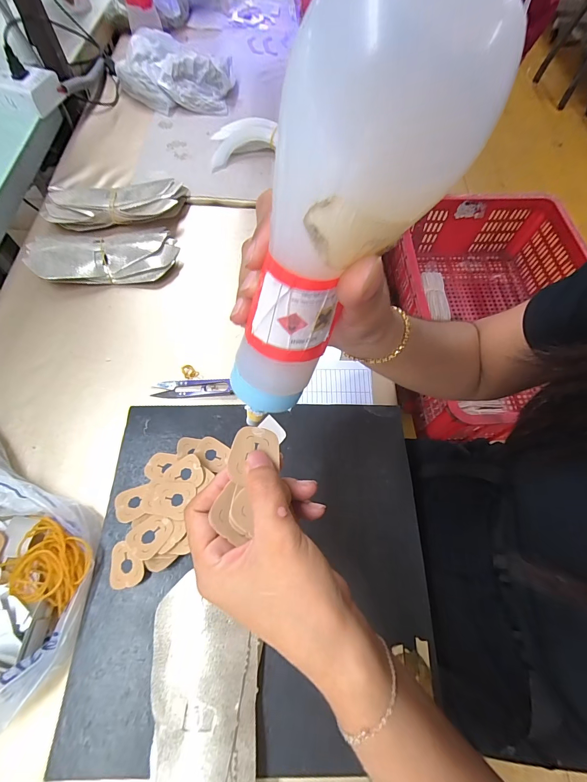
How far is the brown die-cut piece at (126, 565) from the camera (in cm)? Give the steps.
Edge pixels: (124, 540), (124, 589)
Physical size ≈ 4.3 cm
Size in the image = 589 - 540 = 49 px
Focal length ≈ 340 px
Depth = focal length × physical size / size in the image = 340 × 4.3 / 49 = 29.8 cm
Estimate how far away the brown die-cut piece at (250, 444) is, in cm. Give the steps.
Edge pixels: (244, 426), (244, 484)
Physical size ≈ 3.7 cm
Size in the image = 484 - 426 = 58 px
Depth = focal length × physical size / size in the image = 340 × 3.7 / 58 = 21.7 cm
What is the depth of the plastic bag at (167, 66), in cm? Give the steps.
Edge pixels: (115, 62), (228, 109)
Physical size ≈ 22.4 cm
Size in the image = √((228 - 115)² + (109 - 62)²) = 122 px
Depth = focal length × physical size / size in the image = 340 × 22.4 / 122 = 62.4 cm
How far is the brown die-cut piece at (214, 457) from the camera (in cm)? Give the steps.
Edge pixels: (197, 445), (226, 464)
Physical size ≈ 3.5 cm
Size in the image = √((226 - 197)² + (464 - 445)²) = 35 px
Depth = focal length × physical size / size in the image = 340 × 3.5 / 35 = 34.0 cm
